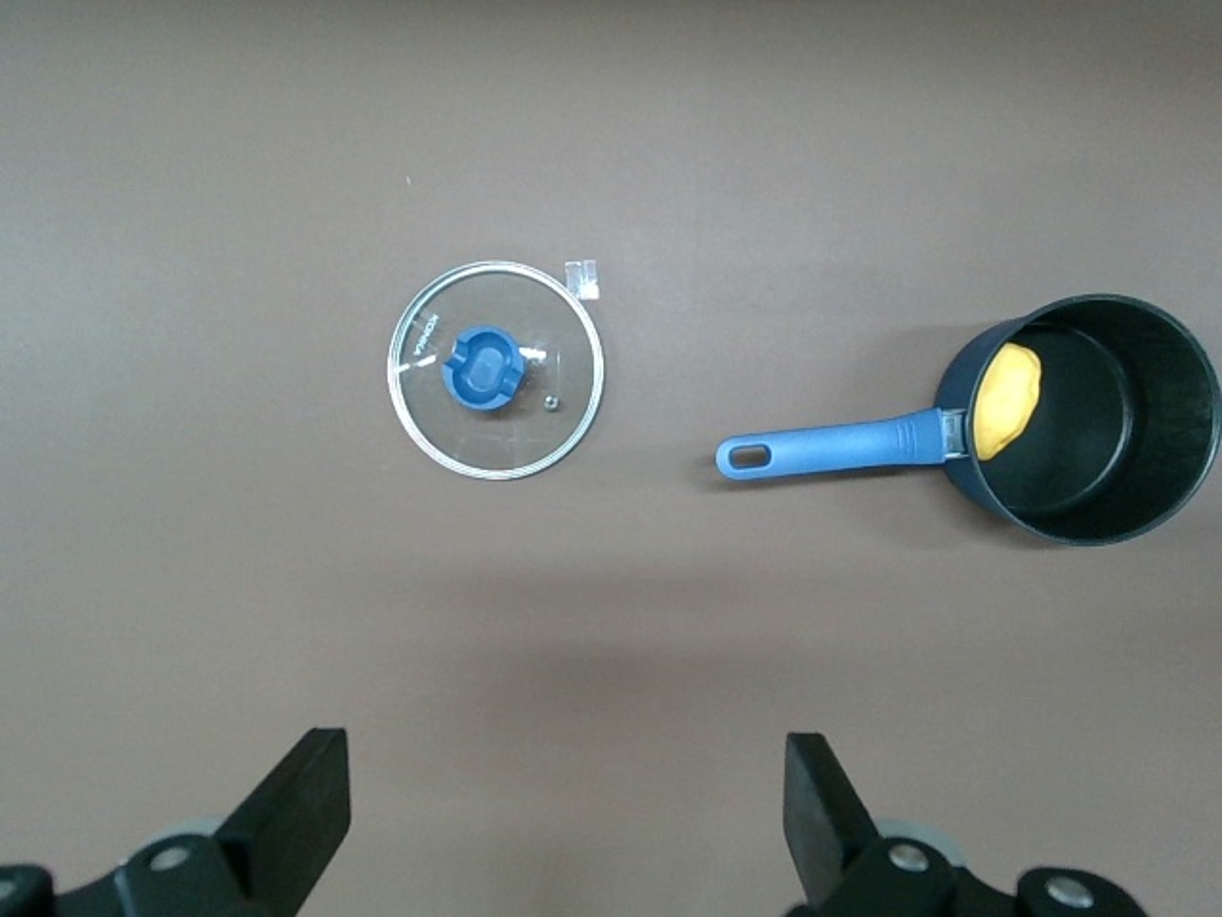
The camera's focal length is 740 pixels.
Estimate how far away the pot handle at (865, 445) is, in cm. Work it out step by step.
Physical size ≈ 16.2 cm
Edges: (719, 466), (950, 433)
Size in pixels = √((950 - 719)² + (466 - 433)²) = 233 px
Distance from the camera = focal length · physical size / size in pixels = 740 · 16.2 / 233 = 51.5 cm
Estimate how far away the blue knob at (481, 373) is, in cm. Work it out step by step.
Physical size ≈ 6.1 cm
Edges: (465, 406), (503, 331)
Size in pixels = √((503 - 465)² + (406 - 331)²) = 84 px
Distance from the camera = focal length · physical size / size in pixels = 740 · 6.1 / 84 = 53.7 cm
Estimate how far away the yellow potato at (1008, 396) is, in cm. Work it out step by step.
Physical size ≈ 8.4 cm
Edges: (987, 459), (1024, 349)
Size in pixels = √((1024 - 987)² + (459 - 349)²) = 116 px
Distance from the camera = focal length · physical size / size in pixels = 740 · 8.4 / 116 = 53.6 cm
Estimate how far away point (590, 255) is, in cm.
58.2
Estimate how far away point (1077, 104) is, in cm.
55.9
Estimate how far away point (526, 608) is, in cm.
60.6
